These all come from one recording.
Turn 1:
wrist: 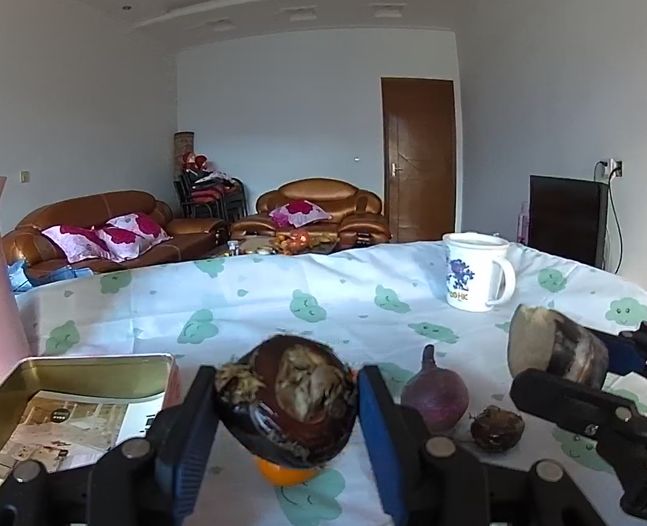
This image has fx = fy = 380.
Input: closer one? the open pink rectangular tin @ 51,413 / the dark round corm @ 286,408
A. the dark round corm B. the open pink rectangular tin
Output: A. the dark round corm
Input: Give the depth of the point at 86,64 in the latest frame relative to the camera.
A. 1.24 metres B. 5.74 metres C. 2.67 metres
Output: C. 2.67 metres
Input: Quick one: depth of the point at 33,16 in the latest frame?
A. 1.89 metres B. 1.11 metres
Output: A. 1.89 metres
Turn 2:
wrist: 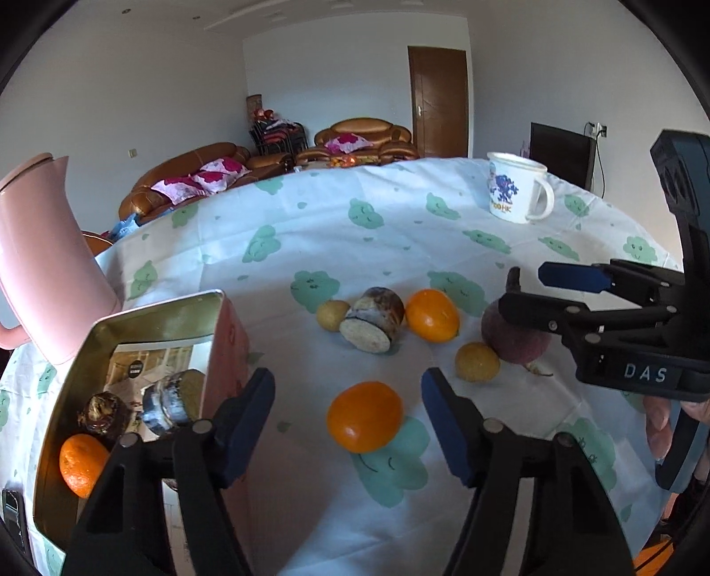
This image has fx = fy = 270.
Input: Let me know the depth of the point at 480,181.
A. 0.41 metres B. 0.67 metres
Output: A. 0.41 metres
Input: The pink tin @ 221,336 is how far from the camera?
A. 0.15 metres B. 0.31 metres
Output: A. 0.15 metres
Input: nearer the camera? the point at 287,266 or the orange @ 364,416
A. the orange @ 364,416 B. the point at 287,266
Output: A. the orange @ 364,416
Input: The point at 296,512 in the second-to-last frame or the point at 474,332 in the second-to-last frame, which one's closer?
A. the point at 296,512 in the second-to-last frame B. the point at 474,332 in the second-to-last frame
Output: A. the point at 296,512 in the second-to-last frame
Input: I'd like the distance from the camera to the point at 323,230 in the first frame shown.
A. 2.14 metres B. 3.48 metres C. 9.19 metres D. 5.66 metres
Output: B. 3.48 metres
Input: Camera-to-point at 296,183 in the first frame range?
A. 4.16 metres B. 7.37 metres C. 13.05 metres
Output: A. 4.16 metres
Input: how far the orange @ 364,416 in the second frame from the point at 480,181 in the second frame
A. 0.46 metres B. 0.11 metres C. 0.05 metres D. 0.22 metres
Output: A. 0.46 metres
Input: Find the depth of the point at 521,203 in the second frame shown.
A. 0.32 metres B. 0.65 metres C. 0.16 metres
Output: A. 0.32 metres
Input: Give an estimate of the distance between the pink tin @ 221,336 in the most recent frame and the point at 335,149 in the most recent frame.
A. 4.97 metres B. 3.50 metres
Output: B. 3.50 metres
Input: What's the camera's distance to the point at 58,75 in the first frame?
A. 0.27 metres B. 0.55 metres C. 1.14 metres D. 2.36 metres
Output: D. 2.36 metres
